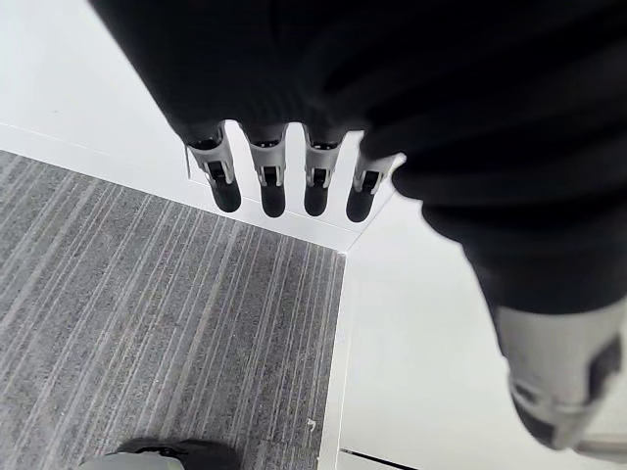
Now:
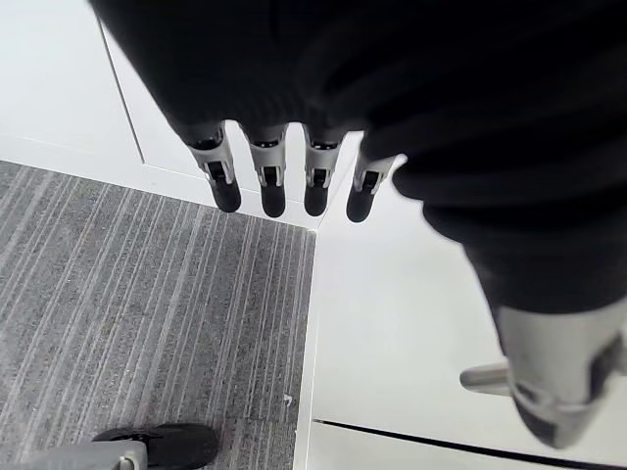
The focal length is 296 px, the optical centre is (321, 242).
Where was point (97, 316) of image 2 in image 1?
[131, 324]
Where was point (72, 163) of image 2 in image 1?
[120, 172]
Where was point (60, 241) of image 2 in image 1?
[101, 247]
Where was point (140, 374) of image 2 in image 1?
[168, 385]
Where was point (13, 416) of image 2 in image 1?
[40, 419]
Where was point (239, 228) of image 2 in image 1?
[271, 246]
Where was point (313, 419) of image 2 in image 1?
[341, 449]
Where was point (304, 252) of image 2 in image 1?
[333, 273]
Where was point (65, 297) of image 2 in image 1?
[101, 302]
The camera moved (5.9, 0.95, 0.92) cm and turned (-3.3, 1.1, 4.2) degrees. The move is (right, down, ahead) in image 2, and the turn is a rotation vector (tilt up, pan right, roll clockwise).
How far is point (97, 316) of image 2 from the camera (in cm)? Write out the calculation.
Same point in image 1: (131, 324)
Lens distortion: small
Without the rotation = (131, 324) rotated by (3.3, -1.1, -4.2) degrees = (132, 321)
Parallax in x = 132 - 97 = 35 px
Pixels from centre = 132 - 321 = -189 px
Depth = (focal length × move right - pixels from centre × move ahead) / parallax = (296 × 5.9 - (-189) × 0.92) / 35 = (1746.4 - (-173.88)) / 35 = 1920.28 / 35 = 54.9 cm
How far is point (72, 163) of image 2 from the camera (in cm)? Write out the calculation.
Same point in image 1: (120, 172)
Lens distortion: small
Without the rotation = (120, 172) rotated by (3.3, -1.1, -4.2) degrees = (103, 168)
Parallax in x = 103 - 72 = 31 px
Pixels from centre = 103 - 321 = -218 px
Depth = (focal length × move right - pixels from centre × move ahead) / parallax = (296 × 5.9 - (-218) × 0.92) / 31 = (1746.4 - (-200.56)) / 31 = 1946.96 / 31 = 62.8 cm
